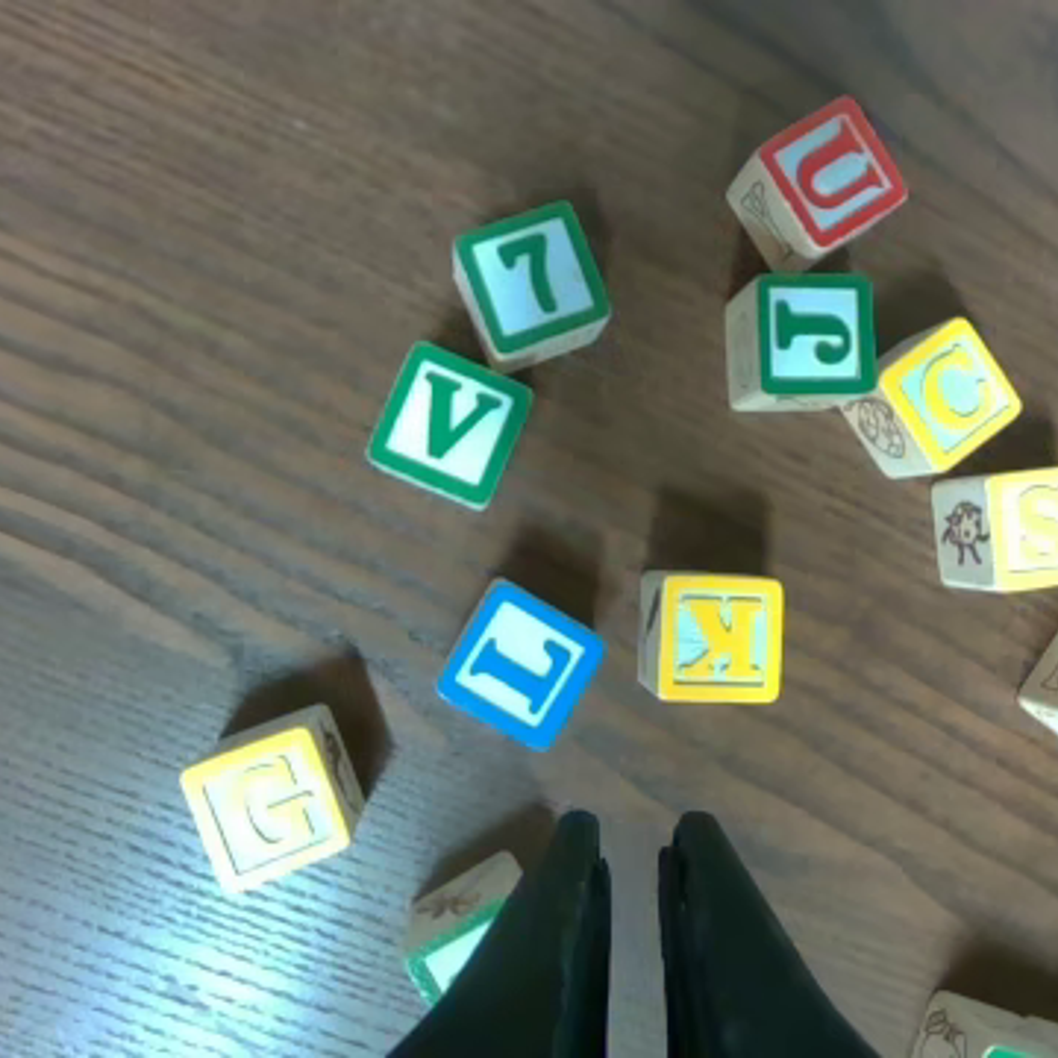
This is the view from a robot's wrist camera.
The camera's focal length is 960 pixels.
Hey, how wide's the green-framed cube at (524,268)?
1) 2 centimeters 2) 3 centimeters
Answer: 2
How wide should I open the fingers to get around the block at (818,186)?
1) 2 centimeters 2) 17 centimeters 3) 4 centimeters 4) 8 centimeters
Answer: 3
